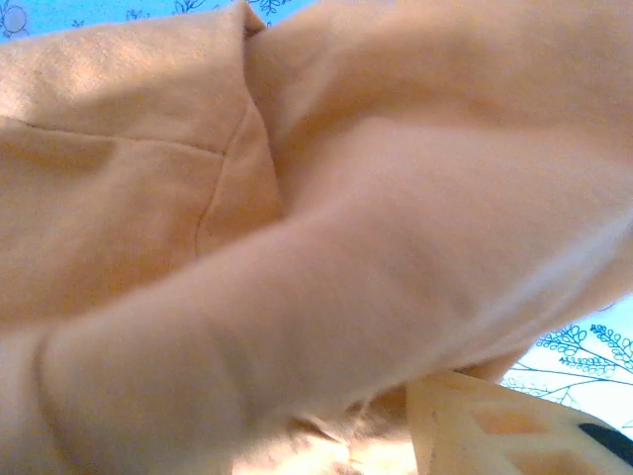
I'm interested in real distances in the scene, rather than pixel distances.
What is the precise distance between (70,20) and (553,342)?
7.69 inches

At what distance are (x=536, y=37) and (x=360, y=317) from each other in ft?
0.320

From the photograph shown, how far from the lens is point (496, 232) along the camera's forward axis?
0.287ft

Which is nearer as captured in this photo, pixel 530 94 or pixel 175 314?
pixel 175 314

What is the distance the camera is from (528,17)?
0.111 meters

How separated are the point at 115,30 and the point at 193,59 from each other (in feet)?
0.087

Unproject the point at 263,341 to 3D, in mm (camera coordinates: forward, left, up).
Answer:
(76, 11, -21)

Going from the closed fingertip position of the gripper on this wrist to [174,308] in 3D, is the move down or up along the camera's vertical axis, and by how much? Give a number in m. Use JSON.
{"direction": "up", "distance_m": 0.021}

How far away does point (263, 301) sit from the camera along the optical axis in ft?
0.257

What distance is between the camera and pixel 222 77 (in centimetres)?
11.8

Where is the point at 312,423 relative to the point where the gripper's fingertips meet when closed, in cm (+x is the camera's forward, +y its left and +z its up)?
(1.3, 0.3, -1.6)

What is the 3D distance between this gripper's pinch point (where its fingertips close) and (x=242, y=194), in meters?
0.057

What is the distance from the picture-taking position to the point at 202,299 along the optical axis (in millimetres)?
79

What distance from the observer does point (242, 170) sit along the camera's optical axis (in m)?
0.114

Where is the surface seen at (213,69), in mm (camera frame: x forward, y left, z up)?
(118, 33, 52)

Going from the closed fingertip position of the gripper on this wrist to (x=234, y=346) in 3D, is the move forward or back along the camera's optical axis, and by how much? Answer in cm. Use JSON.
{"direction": "back", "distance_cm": 1.9}

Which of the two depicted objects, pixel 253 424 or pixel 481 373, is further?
pixel 481 373

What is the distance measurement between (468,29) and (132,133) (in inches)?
4.11

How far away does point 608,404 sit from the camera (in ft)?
0.365

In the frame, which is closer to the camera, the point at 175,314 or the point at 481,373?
the point at 175,314

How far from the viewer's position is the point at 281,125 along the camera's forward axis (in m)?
0.118

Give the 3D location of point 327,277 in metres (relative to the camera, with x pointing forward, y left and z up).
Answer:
(0.081, -0.002, -0.008)

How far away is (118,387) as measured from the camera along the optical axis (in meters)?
0.069

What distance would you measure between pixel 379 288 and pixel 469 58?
0.077 metres

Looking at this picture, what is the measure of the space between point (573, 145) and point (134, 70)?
0.128 metres
